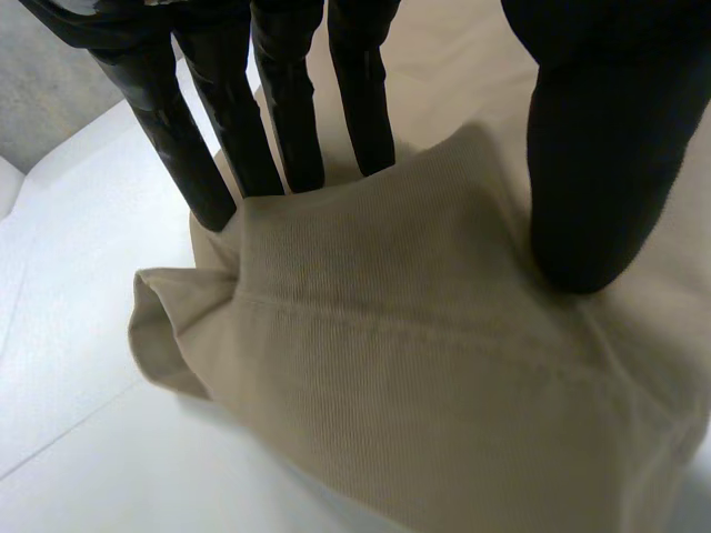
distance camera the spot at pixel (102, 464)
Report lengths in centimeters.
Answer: 17.6 centimeters
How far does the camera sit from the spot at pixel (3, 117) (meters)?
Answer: 0.567 meters
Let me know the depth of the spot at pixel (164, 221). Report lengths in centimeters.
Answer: 29.2 centimeters
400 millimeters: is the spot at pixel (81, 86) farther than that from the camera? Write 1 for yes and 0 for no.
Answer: 1
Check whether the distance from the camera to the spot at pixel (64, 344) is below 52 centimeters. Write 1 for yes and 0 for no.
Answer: 1
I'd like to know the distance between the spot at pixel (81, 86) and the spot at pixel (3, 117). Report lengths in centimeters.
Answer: 10.5 centimeters
